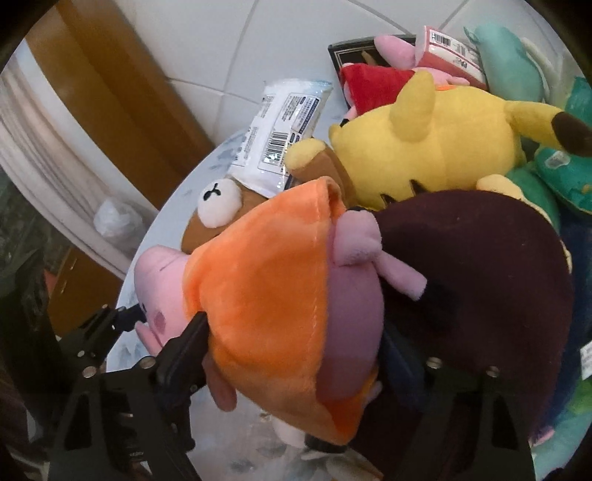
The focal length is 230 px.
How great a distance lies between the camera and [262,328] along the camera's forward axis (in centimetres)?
7.8

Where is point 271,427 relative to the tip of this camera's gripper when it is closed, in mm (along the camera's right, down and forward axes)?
(-21, 144, 56)

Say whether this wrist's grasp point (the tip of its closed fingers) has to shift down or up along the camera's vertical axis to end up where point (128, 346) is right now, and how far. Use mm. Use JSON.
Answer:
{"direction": "down", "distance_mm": 141}

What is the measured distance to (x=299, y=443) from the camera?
0.464 feet

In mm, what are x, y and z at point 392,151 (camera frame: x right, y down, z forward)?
(87, -87, 168)

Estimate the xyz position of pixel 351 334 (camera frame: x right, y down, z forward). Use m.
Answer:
(0.022, 0.029, 0.077)

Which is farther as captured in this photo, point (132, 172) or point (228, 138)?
point (132, 172)

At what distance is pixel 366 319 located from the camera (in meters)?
0.08

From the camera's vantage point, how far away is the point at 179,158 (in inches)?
26.05

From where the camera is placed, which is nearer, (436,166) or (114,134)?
(436,166)

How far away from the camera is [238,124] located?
65.6cm

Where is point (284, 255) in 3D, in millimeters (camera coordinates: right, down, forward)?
(-2, 1, 78)

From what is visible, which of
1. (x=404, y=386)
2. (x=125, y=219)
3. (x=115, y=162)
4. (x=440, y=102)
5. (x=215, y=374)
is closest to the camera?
(x=404, y=386)

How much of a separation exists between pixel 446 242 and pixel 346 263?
62 mm

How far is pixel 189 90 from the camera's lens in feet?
1.79

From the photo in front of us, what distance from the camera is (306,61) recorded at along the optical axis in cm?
43.9

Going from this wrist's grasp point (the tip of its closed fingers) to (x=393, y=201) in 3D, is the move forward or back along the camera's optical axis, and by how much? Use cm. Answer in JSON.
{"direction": "forward", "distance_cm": 6.8}

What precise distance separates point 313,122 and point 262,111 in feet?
0.15

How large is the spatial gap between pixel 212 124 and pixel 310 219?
0.77 metres

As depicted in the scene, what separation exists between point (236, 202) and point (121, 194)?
4.609 ft

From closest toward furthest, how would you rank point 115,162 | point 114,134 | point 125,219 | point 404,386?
point 404,386, point 114,134, point 115,162, point 125,219

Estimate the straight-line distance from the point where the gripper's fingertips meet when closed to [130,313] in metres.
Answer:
0.14

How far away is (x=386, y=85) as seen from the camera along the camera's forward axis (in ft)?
0.66

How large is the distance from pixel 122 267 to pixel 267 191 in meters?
1.43

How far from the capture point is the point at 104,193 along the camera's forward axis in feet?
3.44

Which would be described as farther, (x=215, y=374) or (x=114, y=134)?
(x=114, y=134)
